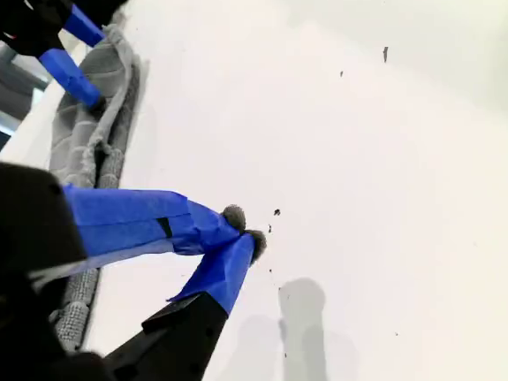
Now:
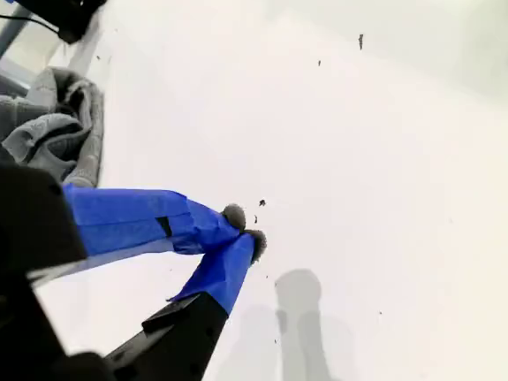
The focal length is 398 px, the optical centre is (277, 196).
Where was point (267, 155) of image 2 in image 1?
[281, 162]
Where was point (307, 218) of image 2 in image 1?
[318, 229]
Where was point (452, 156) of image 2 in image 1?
[471, 176]
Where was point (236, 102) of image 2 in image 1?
[254, 107]
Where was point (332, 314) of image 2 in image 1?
[337, 328]
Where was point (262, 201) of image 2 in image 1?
[277, 211]
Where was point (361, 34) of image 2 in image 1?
[386, 47]
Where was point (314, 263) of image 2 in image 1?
[321, 275]
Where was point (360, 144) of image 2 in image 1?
[377, 157]
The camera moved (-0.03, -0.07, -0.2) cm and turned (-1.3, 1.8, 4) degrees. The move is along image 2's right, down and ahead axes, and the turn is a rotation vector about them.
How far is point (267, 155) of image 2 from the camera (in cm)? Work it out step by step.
Match in image 1: (281, 162)
Lens distortion: small
With the camera's turn undone = (281, 162) rotated by (1.3, -1.8, -4) degrees = (266, 153)
Parallax in y = 153 - 155 = -2 px, too small to triangulate
Depth by eye: about 20.6 cm
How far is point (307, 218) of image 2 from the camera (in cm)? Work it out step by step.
Match in image 1: (318, 229)
Lens distortion: small
With the camera's turn undone = (318, 229) rotated by (1.3, -1.8, -4) degrees = (307, 217)
Parallax in y = 217 - 218 = -1 px, too small to triangulate
Depth by eye: about 17.2 cm
